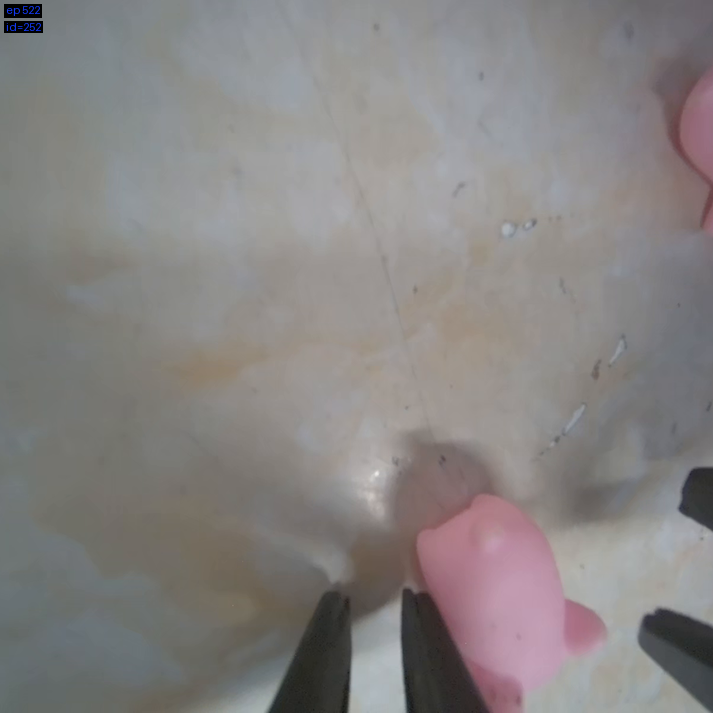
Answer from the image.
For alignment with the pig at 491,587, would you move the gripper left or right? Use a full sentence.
Aligning the TCP with the pig at 491,587 requires a shift to the right.
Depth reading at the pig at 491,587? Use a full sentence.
The distance from the camera to the pig at 491,587 is 3.2 inches.
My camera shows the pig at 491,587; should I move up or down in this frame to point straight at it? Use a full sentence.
To line up on the pig at 491,587, the camera view shows the gripper should go up.
